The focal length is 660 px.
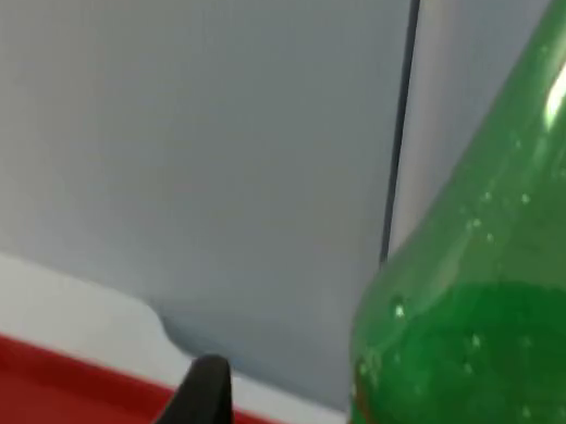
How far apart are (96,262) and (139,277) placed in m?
0.029

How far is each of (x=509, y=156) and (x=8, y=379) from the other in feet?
0.773

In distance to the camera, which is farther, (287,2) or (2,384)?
(2,384)

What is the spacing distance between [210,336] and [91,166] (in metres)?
0.108

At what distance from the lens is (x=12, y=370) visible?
0.304 meters

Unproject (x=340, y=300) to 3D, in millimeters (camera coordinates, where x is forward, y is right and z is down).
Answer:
(302, 26, 40)

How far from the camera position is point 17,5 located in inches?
11.76

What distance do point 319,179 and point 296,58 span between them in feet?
0.168

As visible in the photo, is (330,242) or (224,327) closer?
(330,242)

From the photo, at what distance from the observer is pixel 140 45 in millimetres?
280

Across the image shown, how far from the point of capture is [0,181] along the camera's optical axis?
365 mm

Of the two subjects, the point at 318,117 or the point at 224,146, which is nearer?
the point at 318,117

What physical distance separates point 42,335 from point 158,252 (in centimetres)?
7.2

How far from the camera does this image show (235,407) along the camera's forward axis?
295 mm

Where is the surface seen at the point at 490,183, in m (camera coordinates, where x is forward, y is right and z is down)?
(0.250, 0.077, -0.011)

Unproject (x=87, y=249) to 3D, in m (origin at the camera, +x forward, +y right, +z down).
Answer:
(0.363, -0.108, 0.021)

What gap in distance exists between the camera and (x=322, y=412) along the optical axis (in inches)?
11.89

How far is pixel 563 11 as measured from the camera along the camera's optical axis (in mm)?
211

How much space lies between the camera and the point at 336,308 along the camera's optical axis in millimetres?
305

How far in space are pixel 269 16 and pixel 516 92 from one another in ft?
0.303

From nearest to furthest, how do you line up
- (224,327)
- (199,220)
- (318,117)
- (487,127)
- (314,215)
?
(487,127), (318,117), (314,215), (199,220), (224,327)

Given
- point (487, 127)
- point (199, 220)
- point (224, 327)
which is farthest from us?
point (224, 327)

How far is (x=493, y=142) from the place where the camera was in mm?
243
